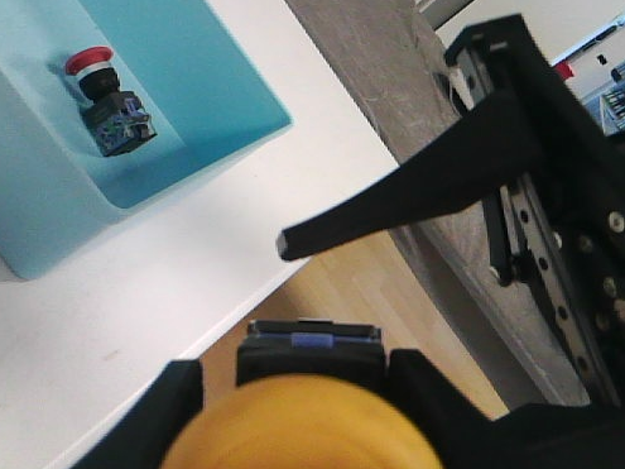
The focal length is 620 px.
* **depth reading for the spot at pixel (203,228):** 52.1 centimeters
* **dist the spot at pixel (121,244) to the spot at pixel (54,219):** 11.2 centimeters
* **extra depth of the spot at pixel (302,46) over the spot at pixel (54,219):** 55.9 centimeters
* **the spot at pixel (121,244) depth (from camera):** 44.6 centimeters
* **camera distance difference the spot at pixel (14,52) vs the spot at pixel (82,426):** 9.9 centimeters
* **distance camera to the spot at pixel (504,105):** 16.4 centimeters
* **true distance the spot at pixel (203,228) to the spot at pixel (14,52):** 19.4 centimeters
